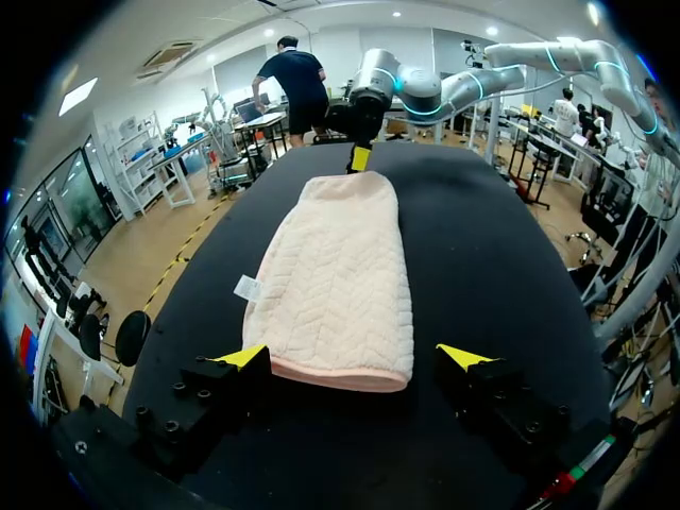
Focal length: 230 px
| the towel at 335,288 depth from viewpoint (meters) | 0.234 |
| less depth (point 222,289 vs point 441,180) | point 222,289 |
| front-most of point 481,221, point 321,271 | point 321,271 |
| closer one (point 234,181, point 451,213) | point 451,213 |
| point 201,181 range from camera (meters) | 2.702 |
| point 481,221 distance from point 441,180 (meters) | 0.165 |
